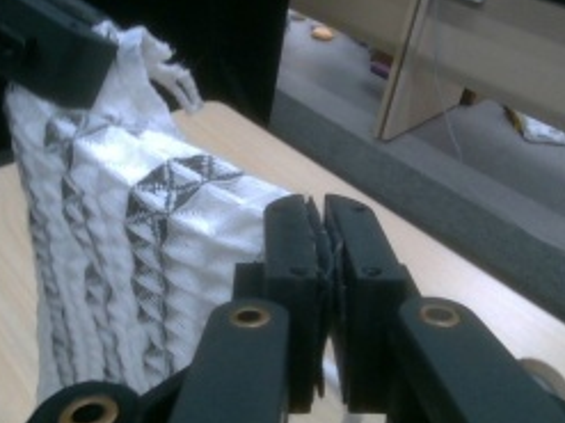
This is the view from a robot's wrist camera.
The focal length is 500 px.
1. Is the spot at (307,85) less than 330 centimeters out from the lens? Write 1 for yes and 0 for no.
1
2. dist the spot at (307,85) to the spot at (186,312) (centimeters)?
~211.6 centimeters.
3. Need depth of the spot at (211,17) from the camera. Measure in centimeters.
~144.4 centimeters.
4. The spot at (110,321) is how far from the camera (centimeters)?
~12.9 centimeters.
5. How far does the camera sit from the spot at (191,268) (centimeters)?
~11.0 centimeters.
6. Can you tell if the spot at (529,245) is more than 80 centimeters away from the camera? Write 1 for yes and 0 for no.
1
